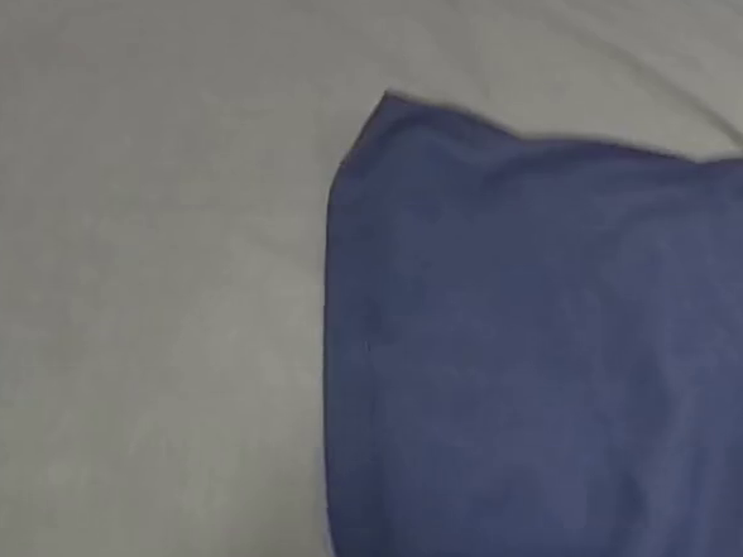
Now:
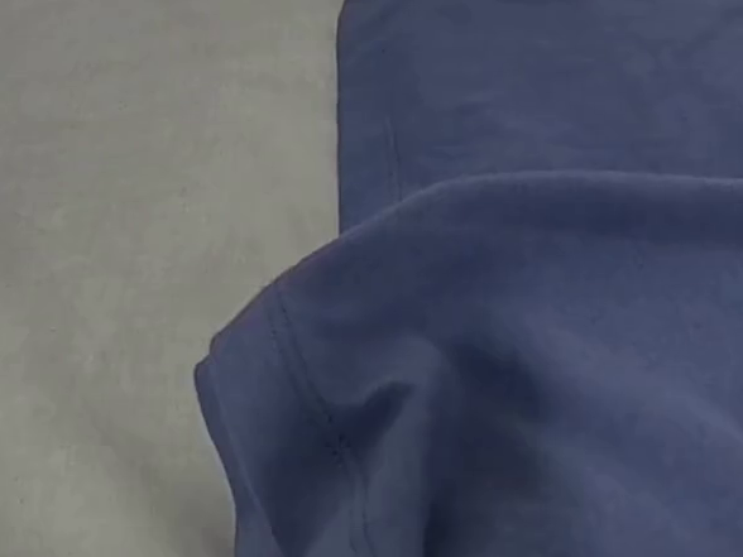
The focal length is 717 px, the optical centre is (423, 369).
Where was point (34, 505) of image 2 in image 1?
[88, 547]
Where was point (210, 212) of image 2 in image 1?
[225, 346]
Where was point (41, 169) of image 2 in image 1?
[86, 286]
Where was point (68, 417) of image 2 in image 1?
[116, 486]
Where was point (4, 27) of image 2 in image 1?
[45, 143]
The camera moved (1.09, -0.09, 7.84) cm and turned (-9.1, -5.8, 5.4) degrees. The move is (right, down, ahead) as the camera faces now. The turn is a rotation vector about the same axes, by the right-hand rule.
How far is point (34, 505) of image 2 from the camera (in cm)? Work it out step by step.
Same point in image 1: (88, 547)
Lens distortion: too large to triangulate
Depth by eye: about 15.7 cm
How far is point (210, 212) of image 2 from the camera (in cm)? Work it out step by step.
Same point in image 1: (225, 346)
Lens distortion: too large to triangulate
Depth by eye: about 21.0 cm
